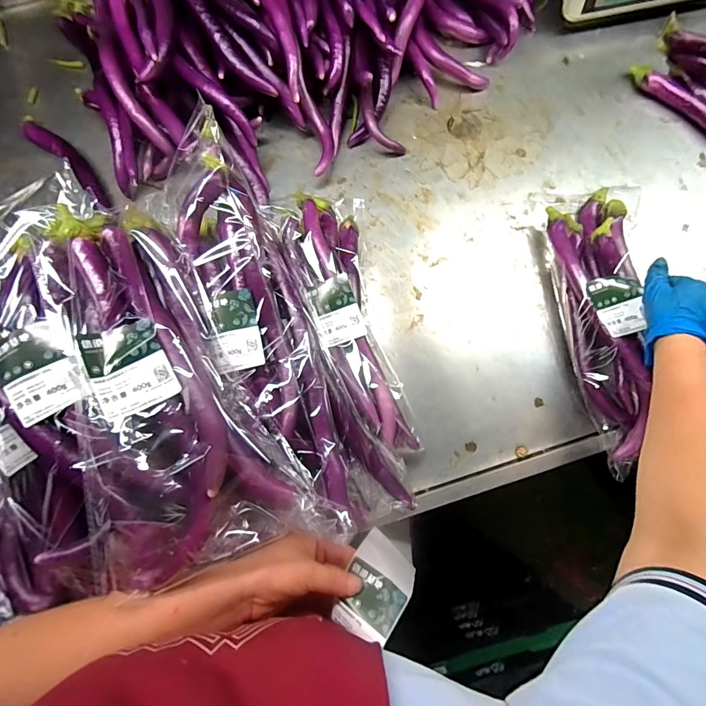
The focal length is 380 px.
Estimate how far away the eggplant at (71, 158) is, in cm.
60.2
